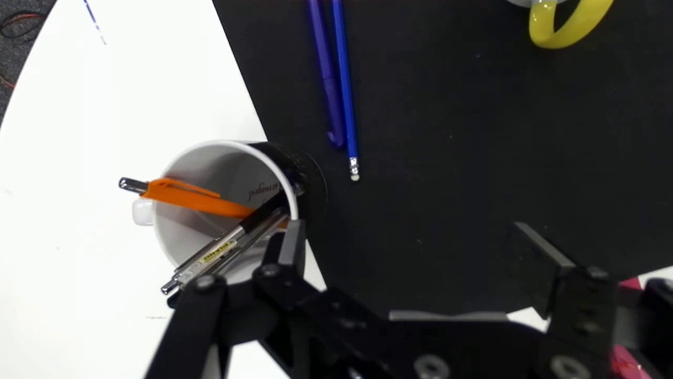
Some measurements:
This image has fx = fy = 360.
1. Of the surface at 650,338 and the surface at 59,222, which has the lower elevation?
surface at 59,222
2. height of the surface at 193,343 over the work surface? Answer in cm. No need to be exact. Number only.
22
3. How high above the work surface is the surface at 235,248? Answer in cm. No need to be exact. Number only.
8
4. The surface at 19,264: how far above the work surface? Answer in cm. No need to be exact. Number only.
0
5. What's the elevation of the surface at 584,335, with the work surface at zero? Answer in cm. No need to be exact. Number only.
20
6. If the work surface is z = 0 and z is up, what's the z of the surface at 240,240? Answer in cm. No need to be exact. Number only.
8
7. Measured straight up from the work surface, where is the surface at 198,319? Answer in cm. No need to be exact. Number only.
21
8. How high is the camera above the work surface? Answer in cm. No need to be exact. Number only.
29
